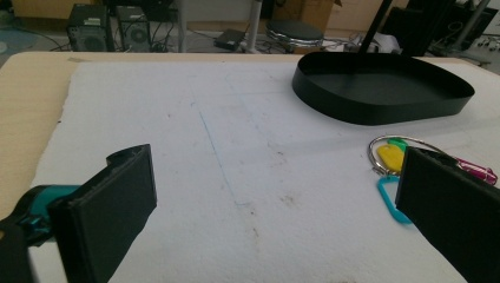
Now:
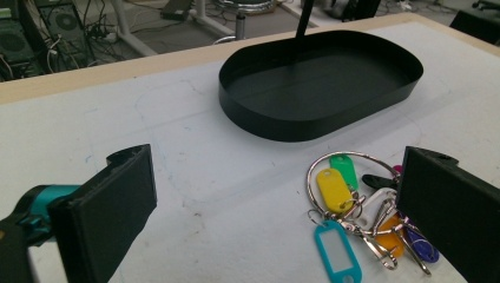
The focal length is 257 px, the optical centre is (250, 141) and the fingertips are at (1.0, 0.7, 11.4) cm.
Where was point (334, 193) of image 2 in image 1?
[394, 159]
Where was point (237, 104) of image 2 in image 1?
[313, 84]
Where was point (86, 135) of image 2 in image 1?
[190, 90]
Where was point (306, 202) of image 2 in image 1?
[368, 163]
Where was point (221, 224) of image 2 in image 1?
[299, 162]
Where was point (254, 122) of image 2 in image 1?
[325, 101]
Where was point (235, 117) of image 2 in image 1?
[306, 98]
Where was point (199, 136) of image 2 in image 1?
[277, 106]
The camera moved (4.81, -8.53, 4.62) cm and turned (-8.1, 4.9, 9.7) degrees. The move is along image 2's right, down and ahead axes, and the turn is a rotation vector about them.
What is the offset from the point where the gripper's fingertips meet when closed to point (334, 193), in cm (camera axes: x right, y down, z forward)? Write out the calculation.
Match in image 1: (394, 159)
Lens distortion: small
Without the rotation = (394, 159) rotated by (8.1, -4.9, -9.7) degrees = (365, 101)
Disparity in y = 101 - 193 = -92 px
Pixels from centre = 101 - 141 = -40 px
Depth = (focal length * move down - pixels from centre * move ahead) / disparity = (257 * (-8.53) - (-40) * 4.62) / (-92) = (-2192.21 - (-184.8)) / (-92) = -2007.41 / (-92) = 21.8 cm
Right of the camera = (x - centre x) * depth / focal length = (334 - 250) * 21.8 / 257 = 7.1 cm
Down from the camera = (y - centre y) * depth / focal length = (193 - 141) * 21.8 / 257 = 4.4 cm
Offset = (right, down, depth) - fingertips = (7.1, 4.4, 21.8) - (1.0, 0.7, 11.4) = (6.1, 3.7, 10.4) cm
Between the fingers? no
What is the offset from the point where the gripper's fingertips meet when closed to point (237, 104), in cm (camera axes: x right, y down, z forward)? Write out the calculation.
Match in image 1: (313, 84)
Lens distortion: small
Without the rotation = (313, 84) rotated by (8.1, -4.9, -9.7) degrees = (279, 37)
Disparity in y = 37 - 104 = -67 px
Pixels from centre = 37 - 141 = -104 px
Depth = (focal length * move down - pixels from centre * move ahead) / disparity = (257 * (-8.53) - (-104) * 4.62) / (-67) = (-2192.21 - (-480.48)) / (-67) = -1711.73 / (-67) = 25.5 cm
Right of the camera = (x - centre x) * depth / focal length = (237 - 250) * 25.5 / 257 = -1.3 cm
Down from the camera = (y - centre y) * depth / focal length = (104 - 141) * 25.5 / 257 = -3.7 cm
Offset = (right, down, depth) - fingertips = (-1.3, -3.7, 25.5) - (1.0, 0.7, 11.4) = (-2.3, -4.4, 14.1) cm
Between the fingers? no
